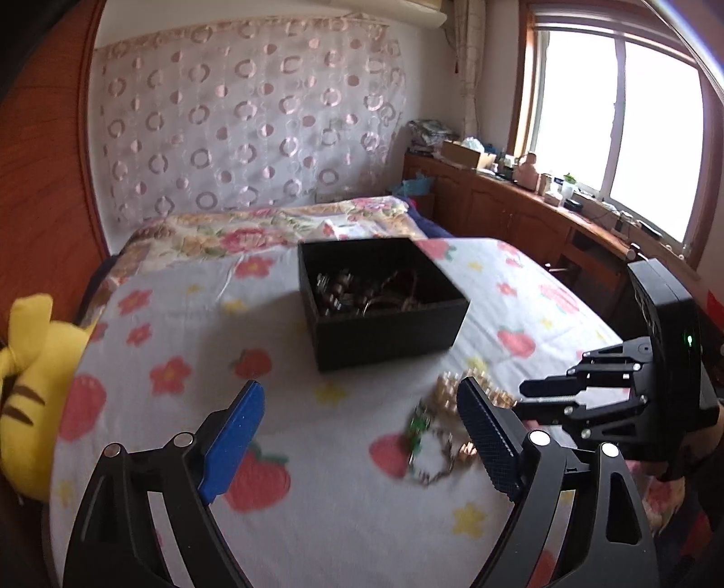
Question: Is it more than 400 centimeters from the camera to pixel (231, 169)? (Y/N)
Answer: N

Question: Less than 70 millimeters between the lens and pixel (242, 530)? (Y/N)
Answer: N

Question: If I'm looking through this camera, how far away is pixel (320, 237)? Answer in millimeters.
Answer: approx. 1011 millimeters

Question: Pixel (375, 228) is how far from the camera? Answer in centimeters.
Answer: approx. 117.2 centimeters

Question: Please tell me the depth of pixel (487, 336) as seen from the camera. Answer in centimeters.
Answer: approx. 27.1 centimeters

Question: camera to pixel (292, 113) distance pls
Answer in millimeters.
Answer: approx. 1546 millimeters

